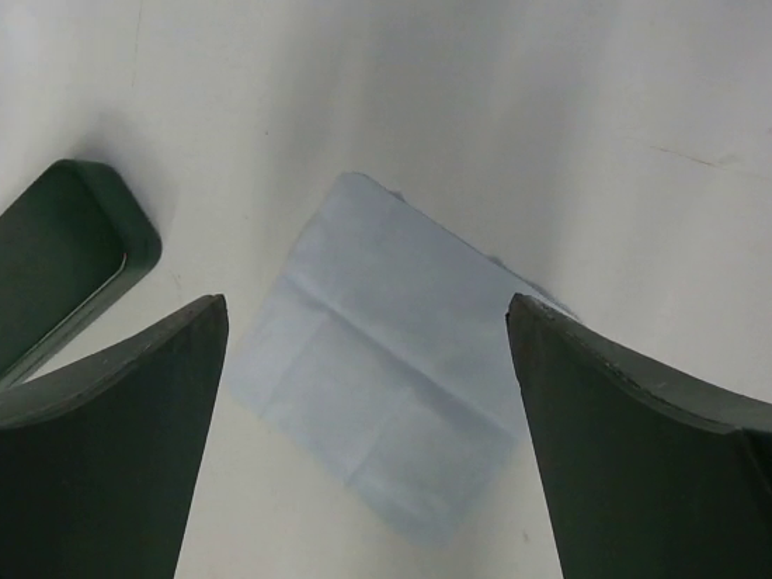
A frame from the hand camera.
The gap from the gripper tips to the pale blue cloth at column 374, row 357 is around 123 millimeters.
